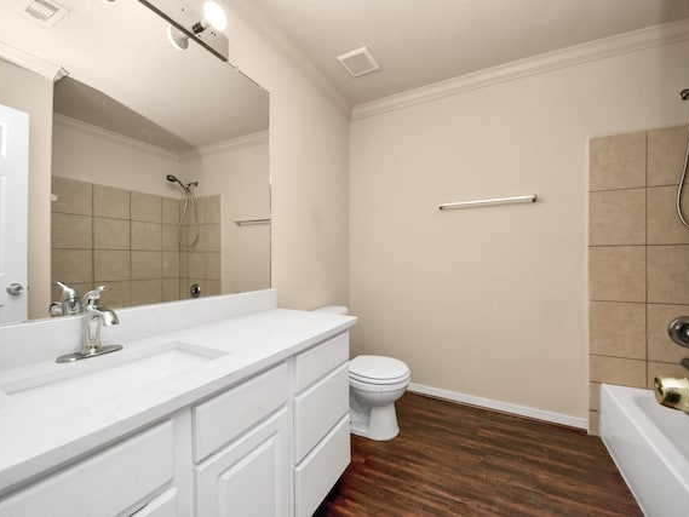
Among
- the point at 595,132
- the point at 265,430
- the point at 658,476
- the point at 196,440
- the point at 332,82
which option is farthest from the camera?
the point at 332,82

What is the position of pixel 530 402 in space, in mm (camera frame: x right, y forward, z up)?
(1248, 1921, -962)

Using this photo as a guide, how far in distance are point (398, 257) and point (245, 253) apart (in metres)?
1.24

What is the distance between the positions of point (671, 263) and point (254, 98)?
2.46 meters

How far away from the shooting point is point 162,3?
119 cm

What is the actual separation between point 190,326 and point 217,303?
0.51 feet

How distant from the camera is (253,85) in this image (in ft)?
5.32

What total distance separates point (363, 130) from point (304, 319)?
5.92ft

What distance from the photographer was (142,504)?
616 mm

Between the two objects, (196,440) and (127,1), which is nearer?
(196,440)

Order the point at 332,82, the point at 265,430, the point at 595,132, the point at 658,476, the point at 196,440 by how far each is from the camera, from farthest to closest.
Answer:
the point at 332,82 → the point at 595,132 → the point at 658,476 → the point at 265,430 → the point at 196,440

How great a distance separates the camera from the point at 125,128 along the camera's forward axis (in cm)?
114

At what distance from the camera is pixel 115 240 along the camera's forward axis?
1.11 metres

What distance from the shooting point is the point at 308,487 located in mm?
1091

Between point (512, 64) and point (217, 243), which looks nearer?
point (217, 243)

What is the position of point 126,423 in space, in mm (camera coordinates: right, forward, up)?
(-408, 569, -309)

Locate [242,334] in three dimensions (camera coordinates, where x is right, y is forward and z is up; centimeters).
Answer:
(-39, 115, -29)

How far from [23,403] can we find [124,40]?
4.00 feet

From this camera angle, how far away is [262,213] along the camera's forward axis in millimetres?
1682

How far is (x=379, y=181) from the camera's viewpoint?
2.44 meters

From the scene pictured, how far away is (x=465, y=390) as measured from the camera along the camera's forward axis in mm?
2122

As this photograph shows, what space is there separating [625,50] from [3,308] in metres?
3.03

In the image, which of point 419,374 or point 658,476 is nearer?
point 658,476
